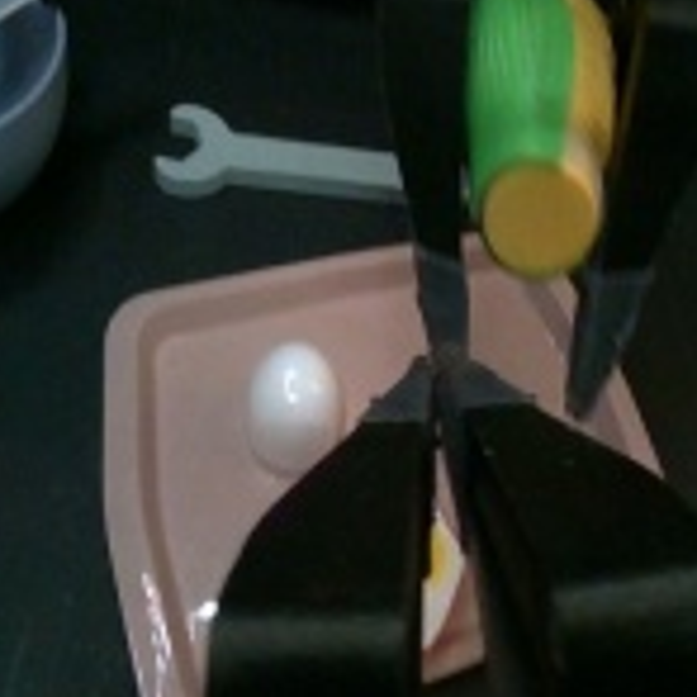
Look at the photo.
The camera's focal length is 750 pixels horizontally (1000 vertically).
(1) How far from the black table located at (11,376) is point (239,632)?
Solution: Between point (239,632) and the black table located at (11,376), the distance is 280 millimeters.
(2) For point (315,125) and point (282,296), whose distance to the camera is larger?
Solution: Comparing point (282,296) and point (315,125), the more distant object is point (315,125).
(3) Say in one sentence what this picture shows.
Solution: Dark gripper fingers reach over a pink tray holding a white egg-like object, with a grey wrench lying behind it.
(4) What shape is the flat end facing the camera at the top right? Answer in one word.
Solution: Round
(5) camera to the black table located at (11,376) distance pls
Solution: The camera depth at the black table located at (11,376) is 323 millimeters.
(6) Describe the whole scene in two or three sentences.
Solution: A pink tray sits on a dark surface, with a white egg-shaped object and a partly hidden white and yellow item on it. A light grey wrench lies behind the tray, and part of a bluish-grey bowl shows at the upper left. Black gripper parts cover much of the foreground, and a green and yellow object is at the top right.
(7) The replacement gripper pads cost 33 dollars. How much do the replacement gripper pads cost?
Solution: 33 dollars
